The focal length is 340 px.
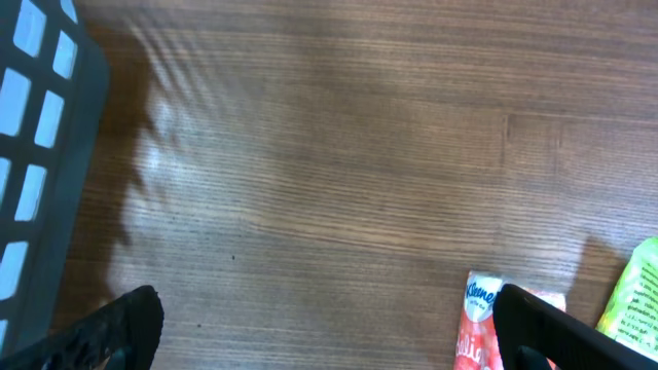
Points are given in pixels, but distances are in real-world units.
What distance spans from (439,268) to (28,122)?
23.3 centimetres

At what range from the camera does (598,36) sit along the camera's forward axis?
23.4 centimetres

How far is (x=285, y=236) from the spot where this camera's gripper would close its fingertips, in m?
0.12

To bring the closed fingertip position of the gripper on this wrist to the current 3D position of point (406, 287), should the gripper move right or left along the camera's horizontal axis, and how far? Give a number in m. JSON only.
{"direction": "right", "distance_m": 0.048}

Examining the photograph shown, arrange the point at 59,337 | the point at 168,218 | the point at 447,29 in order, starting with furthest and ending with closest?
the point at 447,29
the point at 168,218
the point at 59,337

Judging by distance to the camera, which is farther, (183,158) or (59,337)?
(183,158)

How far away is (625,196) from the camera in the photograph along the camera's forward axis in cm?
21.7

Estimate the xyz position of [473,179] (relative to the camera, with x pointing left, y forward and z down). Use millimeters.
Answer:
(-93, 217, -4)

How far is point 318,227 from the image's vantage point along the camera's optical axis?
21.1 cm

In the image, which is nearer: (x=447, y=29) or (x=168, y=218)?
(x=168, y=218)

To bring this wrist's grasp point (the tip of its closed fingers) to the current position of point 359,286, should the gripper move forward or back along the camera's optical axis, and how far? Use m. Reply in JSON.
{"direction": "forward", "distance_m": 0.111}

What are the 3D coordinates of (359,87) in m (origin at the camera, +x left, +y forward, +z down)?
(-0.019, 0.225, -0.066)

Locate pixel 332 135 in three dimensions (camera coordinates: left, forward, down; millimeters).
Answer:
(-1, 220, -33)

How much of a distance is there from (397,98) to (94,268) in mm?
222

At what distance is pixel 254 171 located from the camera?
21.5 cm

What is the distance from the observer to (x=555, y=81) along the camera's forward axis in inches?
8.99

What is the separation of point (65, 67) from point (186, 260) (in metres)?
0.12

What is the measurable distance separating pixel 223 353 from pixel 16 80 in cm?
17.3

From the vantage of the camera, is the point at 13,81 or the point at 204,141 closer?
the point at 13,81

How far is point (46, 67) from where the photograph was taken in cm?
16.4

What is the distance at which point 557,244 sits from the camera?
8.35 inches

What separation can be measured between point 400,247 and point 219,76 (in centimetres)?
16.4

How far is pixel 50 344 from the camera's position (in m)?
0.06

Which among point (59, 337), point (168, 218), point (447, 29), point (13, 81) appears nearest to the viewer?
point (59, 337)

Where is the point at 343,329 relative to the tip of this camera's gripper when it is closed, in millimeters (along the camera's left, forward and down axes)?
(-9, 107, 53)

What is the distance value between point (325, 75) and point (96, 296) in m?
0.20

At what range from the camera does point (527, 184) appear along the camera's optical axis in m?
0.22
